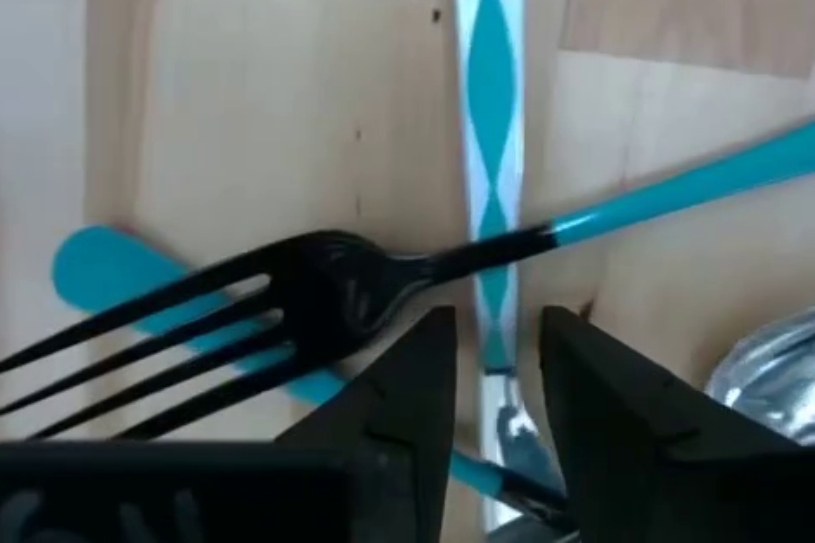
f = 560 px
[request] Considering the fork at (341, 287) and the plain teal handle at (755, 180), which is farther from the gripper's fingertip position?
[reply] The plain teal handle
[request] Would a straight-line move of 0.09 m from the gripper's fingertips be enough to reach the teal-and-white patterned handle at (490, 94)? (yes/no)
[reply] Yes
